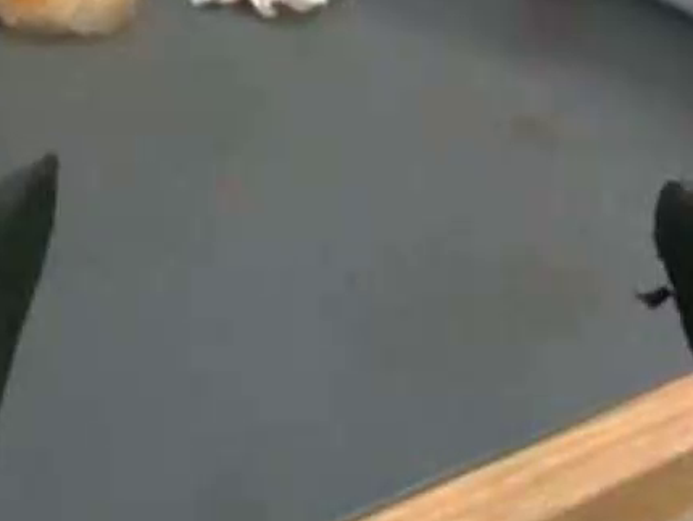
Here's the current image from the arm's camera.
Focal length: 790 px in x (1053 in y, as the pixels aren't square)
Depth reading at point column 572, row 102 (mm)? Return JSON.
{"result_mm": 366}

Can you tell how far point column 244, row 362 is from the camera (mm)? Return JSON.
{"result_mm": 213}

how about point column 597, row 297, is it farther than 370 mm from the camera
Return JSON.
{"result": false}

